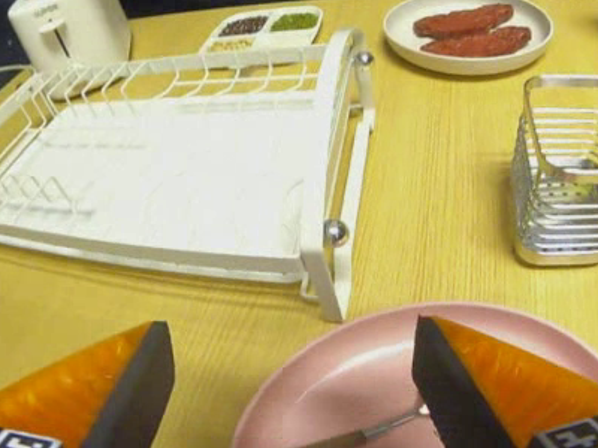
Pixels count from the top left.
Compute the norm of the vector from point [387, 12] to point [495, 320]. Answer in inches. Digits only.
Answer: 19.8
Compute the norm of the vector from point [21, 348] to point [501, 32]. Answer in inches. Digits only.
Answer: 23.1
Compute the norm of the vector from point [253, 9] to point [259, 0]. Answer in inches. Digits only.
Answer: 2.0
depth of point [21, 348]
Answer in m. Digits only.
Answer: 0.317
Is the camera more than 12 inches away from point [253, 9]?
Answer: Yes.
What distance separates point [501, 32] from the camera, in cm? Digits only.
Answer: 47.7
